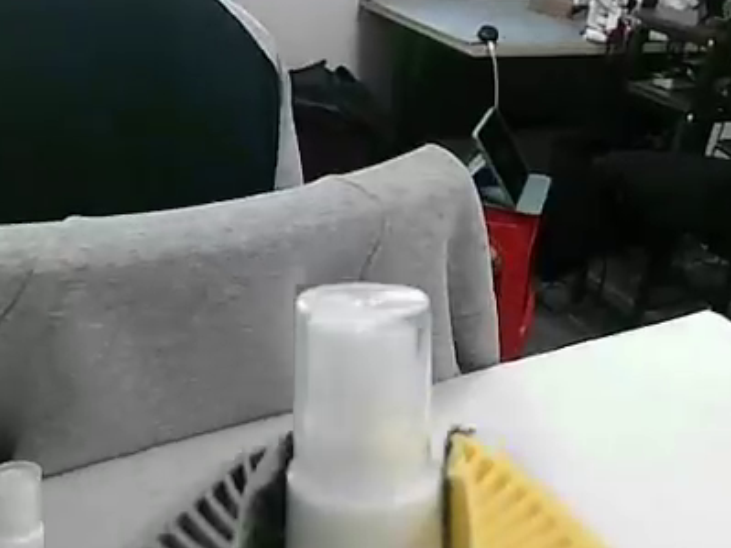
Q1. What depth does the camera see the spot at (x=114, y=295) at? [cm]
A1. Close to 52.7 centimetres.

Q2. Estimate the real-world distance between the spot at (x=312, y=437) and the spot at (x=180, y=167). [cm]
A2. Estimated: 64.2 centimetres.

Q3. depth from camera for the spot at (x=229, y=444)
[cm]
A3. It's about 60.2 centimetres away.

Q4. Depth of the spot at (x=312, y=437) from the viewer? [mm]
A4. 119 millimetres from the camera.

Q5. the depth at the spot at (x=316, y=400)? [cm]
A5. Looks like 11.8 centimetres.

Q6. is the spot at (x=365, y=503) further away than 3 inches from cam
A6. yes

